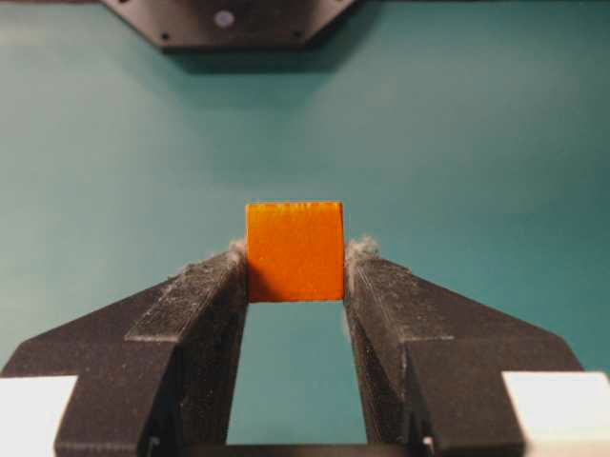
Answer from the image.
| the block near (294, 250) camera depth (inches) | 6.1 |
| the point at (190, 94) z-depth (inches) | 14.5 |
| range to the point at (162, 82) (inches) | 14.6 |
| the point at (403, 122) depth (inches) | 14.4 |
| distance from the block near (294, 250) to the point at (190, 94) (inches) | 9.4 |
